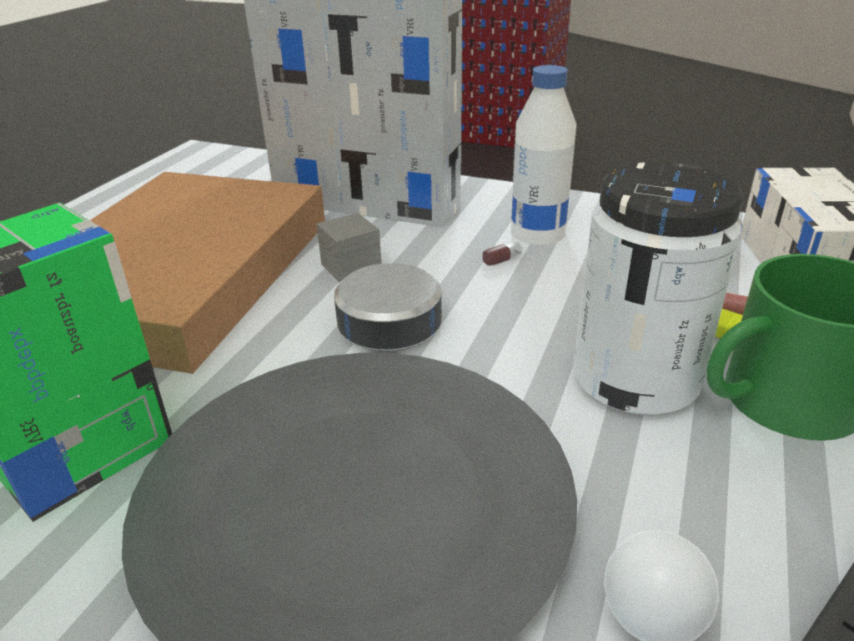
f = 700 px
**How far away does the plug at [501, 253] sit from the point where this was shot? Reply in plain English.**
Roughly 25.2 inches from the viewpoint.

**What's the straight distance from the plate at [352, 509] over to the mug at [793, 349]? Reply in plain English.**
Roughly 11.1 inches.

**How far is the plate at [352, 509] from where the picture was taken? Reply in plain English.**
15.8 inches or so.

